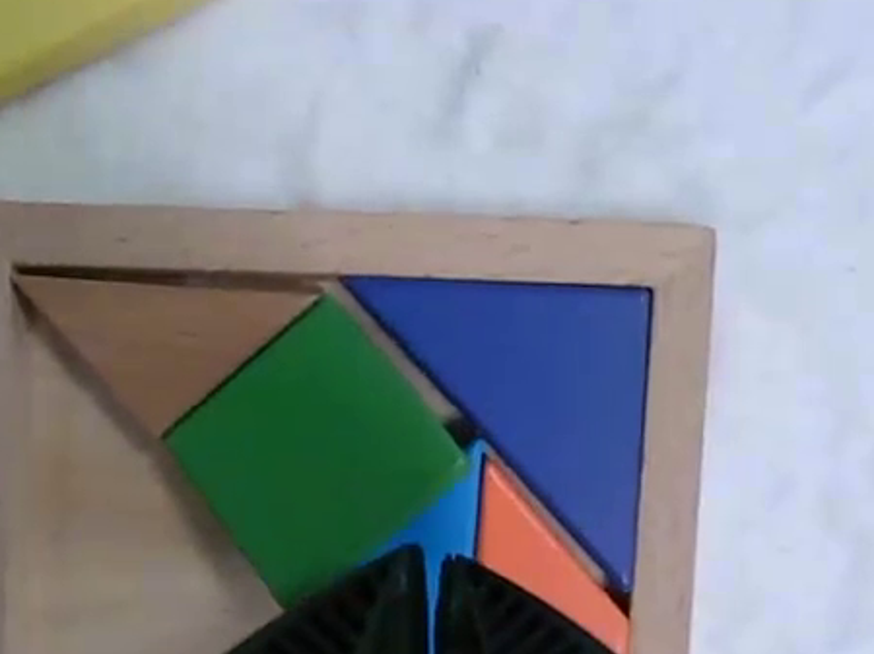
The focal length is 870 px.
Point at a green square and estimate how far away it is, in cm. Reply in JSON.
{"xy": [315, 447], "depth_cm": 13.5}
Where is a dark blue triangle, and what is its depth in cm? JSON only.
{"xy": [542, 379], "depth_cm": 13.7}
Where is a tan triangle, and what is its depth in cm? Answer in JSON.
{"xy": [154, 342], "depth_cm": 13.8}
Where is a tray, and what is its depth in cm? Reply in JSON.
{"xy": [30, 614], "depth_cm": 14.9}
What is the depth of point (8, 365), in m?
0.144
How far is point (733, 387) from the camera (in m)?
0.146
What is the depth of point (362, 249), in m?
0.138
